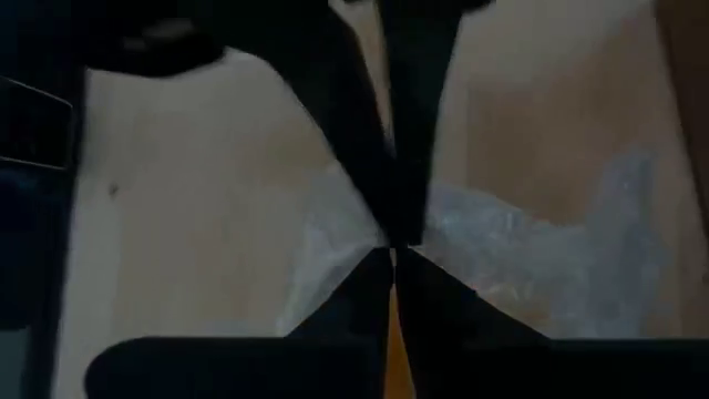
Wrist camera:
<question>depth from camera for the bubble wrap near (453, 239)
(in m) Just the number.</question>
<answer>0.216</answer>
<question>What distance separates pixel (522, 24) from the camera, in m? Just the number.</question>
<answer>0.231</answer>
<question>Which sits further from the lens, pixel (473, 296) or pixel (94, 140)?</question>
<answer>pixel (94, 140)</answer>
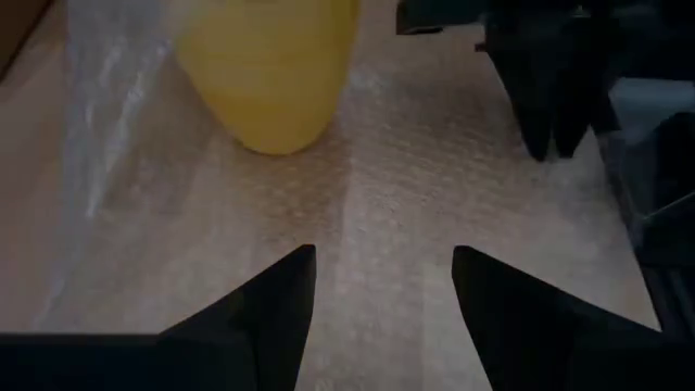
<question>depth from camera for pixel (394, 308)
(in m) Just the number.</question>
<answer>0.170</answer>
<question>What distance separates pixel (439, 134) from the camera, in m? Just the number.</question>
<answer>0.231</answer>
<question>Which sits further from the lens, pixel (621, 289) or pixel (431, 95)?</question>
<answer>pixel (431, 95)</answer>
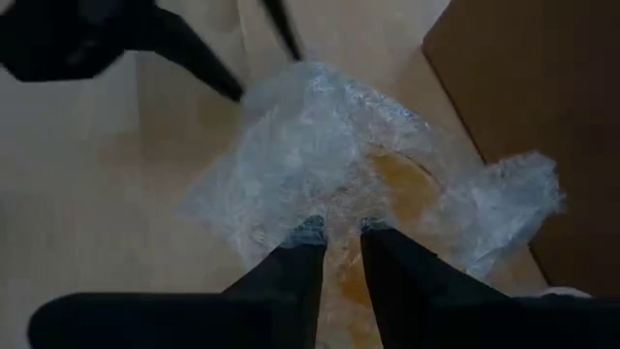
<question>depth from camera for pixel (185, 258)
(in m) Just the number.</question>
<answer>0.207</answer>
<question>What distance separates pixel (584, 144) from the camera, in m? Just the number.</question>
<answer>0.188</answer>
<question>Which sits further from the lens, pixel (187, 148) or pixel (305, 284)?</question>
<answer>pixel (187, 148)</answer>
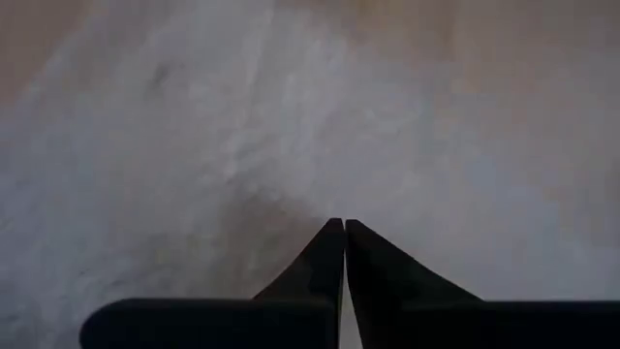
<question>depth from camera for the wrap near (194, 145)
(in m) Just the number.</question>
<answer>0.126</answer>
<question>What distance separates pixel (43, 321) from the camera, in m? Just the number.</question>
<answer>0.110</answer>
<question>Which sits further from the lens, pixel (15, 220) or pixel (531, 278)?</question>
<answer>pixel (531, 278)</answer>
